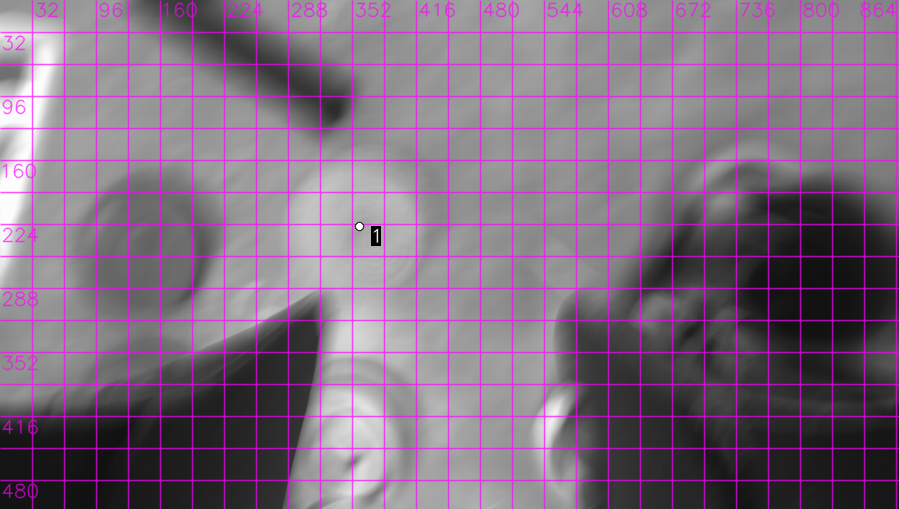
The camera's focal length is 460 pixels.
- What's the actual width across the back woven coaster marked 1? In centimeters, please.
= 11.1
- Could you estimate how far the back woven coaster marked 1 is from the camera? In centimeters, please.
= 33.8
